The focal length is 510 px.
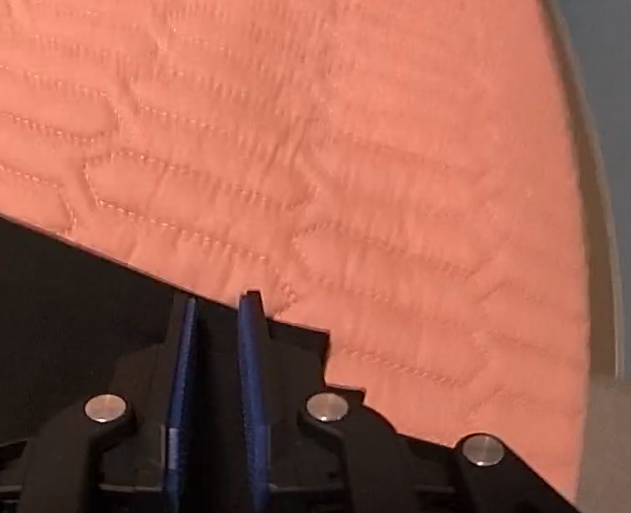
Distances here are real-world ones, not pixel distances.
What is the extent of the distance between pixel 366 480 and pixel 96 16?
0.23 metres

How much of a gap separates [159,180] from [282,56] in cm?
8.8

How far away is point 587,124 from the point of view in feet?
3.06

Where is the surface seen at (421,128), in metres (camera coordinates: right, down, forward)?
(0.049, -0.055, 0.220)

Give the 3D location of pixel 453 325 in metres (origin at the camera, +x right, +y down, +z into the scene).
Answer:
(0.052, 0.027, 0.186)

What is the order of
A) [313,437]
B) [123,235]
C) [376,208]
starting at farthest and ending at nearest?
[376,208]
[123,235]
[313,437]

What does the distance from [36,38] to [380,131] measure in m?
0.16

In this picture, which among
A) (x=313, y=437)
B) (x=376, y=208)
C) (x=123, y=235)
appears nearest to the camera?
(x=313, y=437)

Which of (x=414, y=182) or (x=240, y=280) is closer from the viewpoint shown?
(x=240, y=280)

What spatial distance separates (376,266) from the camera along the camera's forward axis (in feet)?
0.61

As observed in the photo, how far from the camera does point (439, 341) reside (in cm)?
18.2

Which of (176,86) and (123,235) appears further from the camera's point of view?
(176,86)

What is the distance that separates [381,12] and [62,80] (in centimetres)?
16.8

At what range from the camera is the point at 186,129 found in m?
0.19

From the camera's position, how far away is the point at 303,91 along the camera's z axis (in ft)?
0.70

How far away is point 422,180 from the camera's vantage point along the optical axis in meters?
0.21

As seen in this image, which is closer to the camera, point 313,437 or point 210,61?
point 313,437

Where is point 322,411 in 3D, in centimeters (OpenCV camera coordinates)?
(0.2, 2.6, 8.2)

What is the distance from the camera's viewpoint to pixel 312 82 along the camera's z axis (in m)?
0.21

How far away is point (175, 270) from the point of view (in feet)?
0.54

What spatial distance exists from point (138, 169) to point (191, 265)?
0.04 m

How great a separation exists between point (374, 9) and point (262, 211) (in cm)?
14.2

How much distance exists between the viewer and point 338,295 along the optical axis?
178 millimetres
